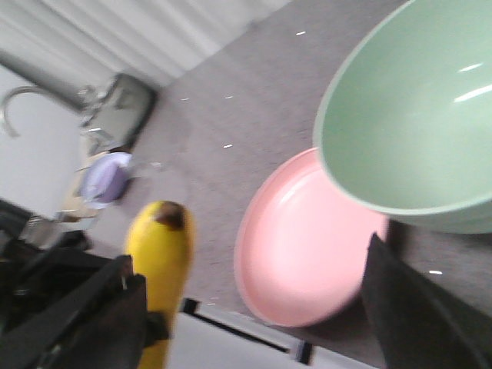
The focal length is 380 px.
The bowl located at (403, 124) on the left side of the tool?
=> No
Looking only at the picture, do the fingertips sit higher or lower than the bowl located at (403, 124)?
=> Lower
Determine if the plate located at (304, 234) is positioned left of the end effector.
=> No
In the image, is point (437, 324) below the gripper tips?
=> Yes
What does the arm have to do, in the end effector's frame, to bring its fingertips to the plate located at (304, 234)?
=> Right 2.4 inches, down 5.1 inches, forward 10.2 inches
